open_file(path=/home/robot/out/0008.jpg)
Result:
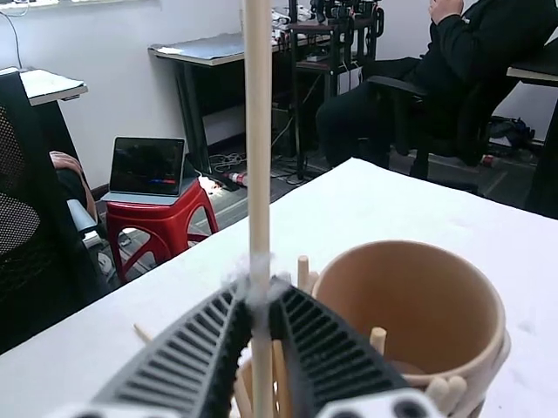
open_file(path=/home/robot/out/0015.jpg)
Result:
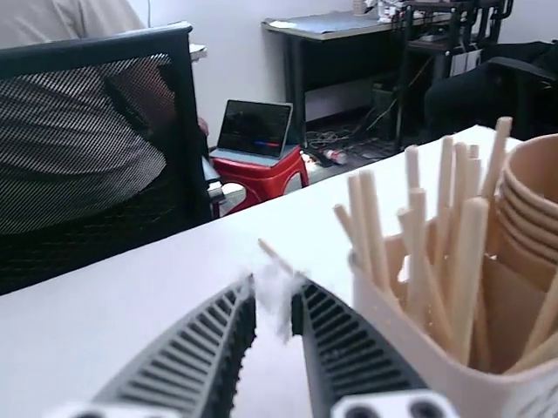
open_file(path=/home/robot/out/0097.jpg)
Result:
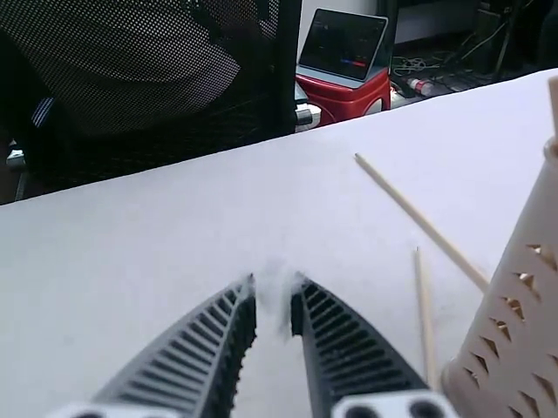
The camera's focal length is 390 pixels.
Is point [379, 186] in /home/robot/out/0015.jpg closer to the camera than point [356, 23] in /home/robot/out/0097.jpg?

Yes.

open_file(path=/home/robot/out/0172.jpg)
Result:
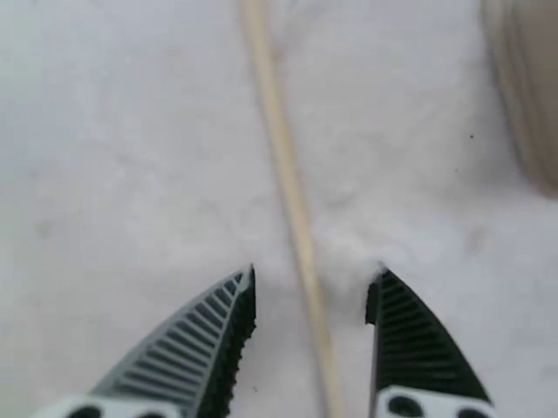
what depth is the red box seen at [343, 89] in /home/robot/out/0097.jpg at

1.22 m.

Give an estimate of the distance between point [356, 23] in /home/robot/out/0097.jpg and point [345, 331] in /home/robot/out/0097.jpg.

1.35 m.

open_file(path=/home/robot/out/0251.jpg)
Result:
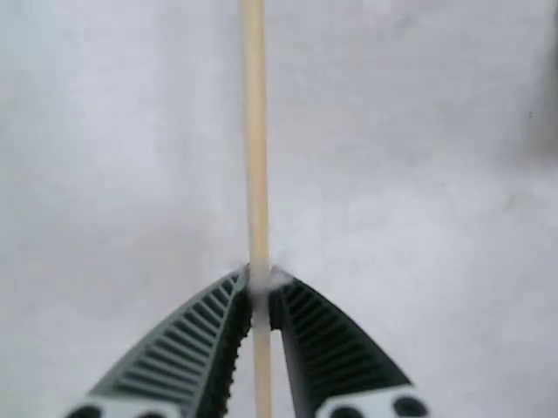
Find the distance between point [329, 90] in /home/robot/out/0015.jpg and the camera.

2.71 m.

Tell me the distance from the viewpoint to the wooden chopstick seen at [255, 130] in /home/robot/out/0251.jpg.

0.15 m.

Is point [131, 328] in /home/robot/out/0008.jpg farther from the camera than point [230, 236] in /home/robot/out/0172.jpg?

Yes.

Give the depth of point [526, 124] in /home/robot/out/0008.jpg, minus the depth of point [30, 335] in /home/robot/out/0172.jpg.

2.37 m.

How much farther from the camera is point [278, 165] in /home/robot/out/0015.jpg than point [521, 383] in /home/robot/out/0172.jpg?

1.21 m.

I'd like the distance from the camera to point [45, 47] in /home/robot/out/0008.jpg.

1.94 m.

